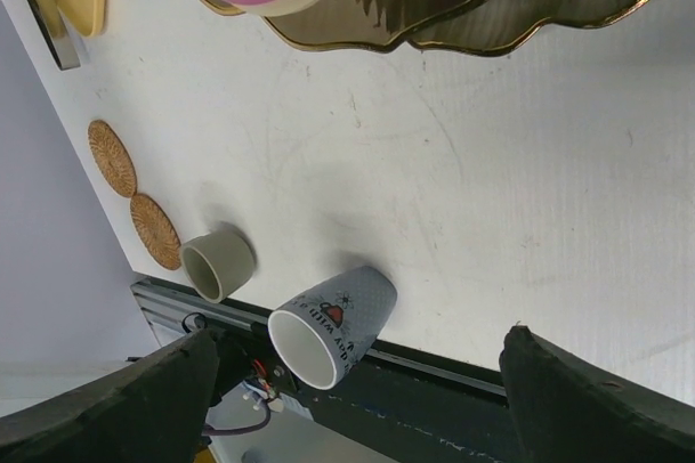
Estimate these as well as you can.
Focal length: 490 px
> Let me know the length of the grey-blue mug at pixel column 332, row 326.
4.1 inches.
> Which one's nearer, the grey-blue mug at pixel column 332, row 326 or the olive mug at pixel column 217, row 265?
The grey-blue mug.
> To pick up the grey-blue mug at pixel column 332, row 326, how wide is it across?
2.5 inches.
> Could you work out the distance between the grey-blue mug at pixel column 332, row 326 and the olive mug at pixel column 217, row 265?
7.2 inches.
